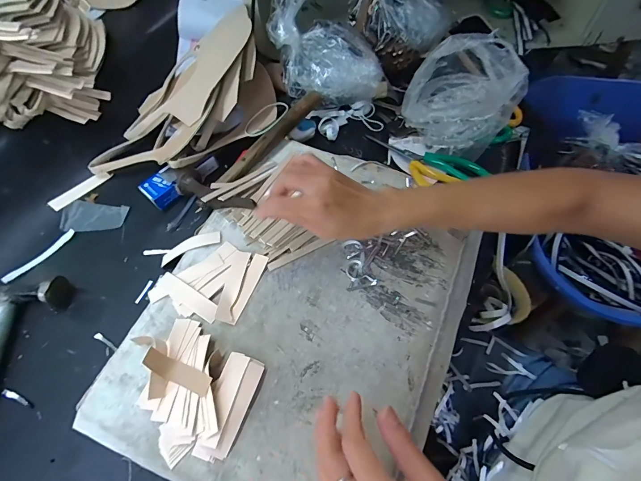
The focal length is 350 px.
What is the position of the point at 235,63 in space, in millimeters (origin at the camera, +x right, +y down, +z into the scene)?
(-114, -238, 470)

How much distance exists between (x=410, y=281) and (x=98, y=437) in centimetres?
34.0

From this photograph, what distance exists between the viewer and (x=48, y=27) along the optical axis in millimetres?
470

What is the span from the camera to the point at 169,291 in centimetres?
39.0

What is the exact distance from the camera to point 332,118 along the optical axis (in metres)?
0.535

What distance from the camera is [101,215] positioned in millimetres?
483

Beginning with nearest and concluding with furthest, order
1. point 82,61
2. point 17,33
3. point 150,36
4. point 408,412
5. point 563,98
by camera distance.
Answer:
point 408,412, point 17,33, point 82,61, point 150,36, point 563,98

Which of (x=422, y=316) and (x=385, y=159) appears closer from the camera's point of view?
(x=422, y=316)

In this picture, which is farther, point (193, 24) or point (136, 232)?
point (193, 24)

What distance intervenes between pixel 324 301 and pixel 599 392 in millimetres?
331

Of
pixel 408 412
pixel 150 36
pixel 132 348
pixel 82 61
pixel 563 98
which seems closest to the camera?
pixel 408 412

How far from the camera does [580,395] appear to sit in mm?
401

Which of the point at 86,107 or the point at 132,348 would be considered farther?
the point at 86,107

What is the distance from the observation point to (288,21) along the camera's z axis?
1.615 ft

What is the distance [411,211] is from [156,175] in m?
0.353

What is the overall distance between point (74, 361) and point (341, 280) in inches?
12.19

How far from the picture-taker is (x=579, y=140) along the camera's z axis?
667 mm

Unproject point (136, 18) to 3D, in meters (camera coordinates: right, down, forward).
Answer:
(-0.315, -0.380, 0.598)

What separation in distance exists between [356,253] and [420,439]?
19.3 cm

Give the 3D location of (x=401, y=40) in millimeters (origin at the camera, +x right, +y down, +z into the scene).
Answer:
(127, -313, 547)

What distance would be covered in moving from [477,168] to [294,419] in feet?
1.267

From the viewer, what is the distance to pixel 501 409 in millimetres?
409

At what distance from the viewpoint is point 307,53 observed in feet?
1.681
